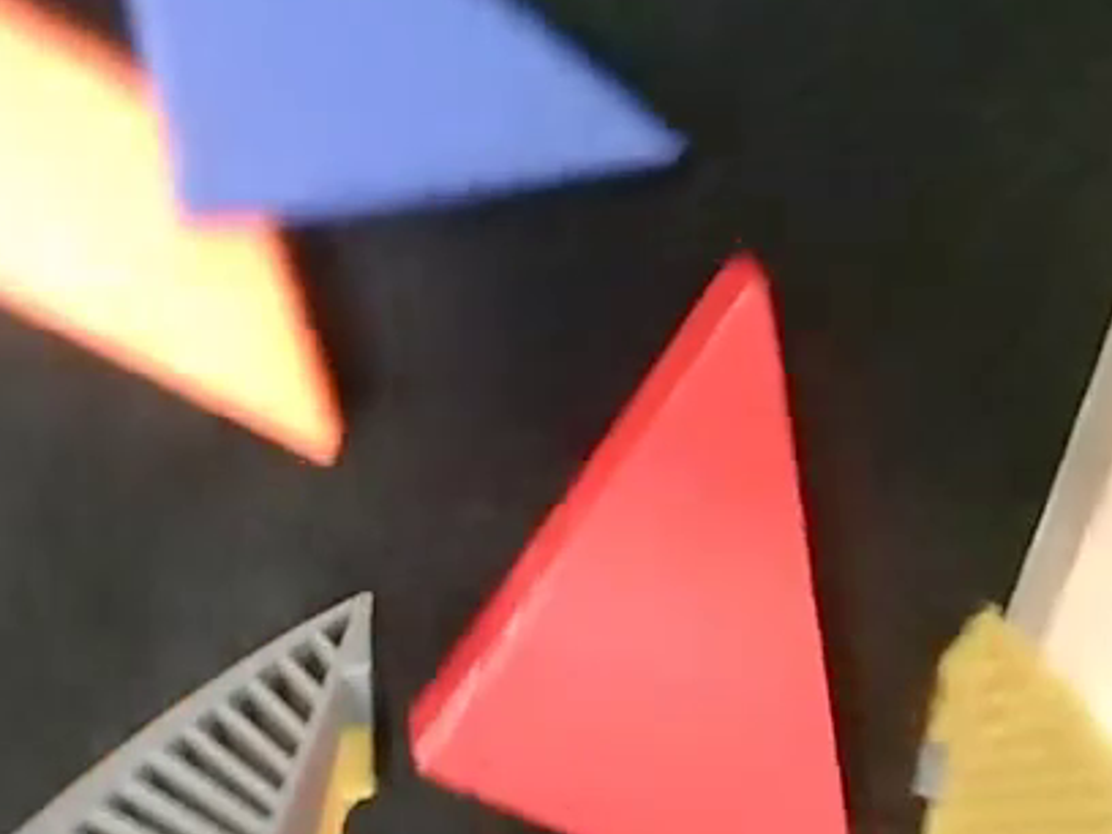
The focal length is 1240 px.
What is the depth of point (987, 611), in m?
0.14
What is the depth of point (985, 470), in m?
0.14
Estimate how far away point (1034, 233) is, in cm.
12.7
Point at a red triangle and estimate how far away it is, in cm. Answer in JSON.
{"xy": [633, 704], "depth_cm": 14.0}
